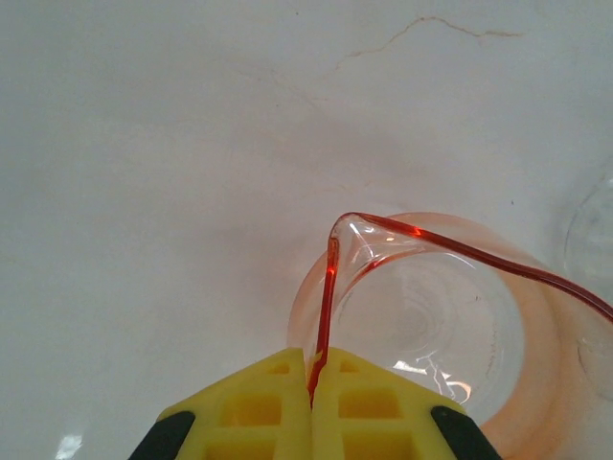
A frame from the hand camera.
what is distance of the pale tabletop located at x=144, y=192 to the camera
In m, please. 0.175 m
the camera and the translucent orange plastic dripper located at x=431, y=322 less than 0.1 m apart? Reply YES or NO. NO
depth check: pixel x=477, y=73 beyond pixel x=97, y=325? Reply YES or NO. YES
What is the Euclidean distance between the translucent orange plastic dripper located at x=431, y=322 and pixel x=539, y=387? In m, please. 0.074 m
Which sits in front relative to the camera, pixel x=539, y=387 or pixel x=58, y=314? pixel x=58, y=314
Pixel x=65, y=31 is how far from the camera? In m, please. 0.170 m
